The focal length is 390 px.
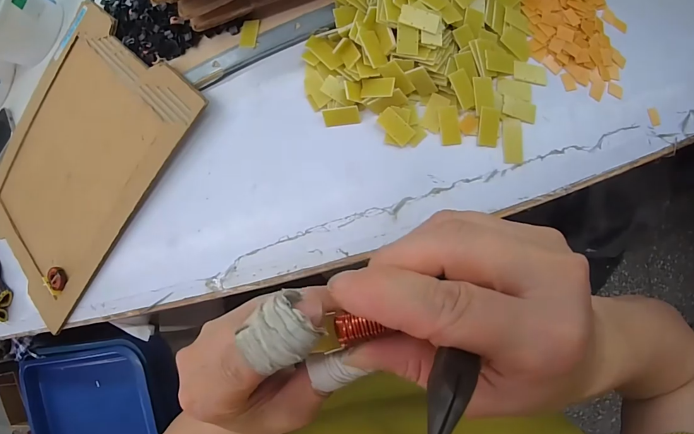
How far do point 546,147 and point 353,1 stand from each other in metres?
0.184

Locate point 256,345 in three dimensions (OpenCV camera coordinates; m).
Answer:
(-0.029, 0.044, 0.124)

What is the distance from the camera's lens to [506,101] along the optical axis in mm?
272

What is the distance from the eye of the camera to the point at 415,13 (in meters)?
0.248

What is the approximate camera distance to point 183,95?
307 mm

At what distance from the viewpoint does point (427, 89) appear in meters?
0.281

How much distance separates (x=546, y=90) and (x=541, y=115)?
0.070ft

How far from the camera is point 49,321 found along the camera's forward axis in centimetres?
35.7

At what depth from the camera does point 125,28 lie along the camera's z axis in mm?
328

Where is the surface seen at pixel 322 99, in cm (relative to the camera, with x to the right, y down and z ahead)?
(-1.7, -9.2, 29.4)

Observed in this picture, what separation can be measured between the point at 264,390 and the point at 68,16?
52.5 centimetres

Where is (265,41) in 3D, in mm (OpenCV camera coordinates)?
(-65, -153, 307)

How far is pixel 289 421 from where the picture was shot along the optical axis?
0.161m

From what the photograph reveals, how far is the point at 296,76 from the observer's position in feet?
1.011

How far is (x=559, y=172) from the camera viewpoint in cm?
26.6
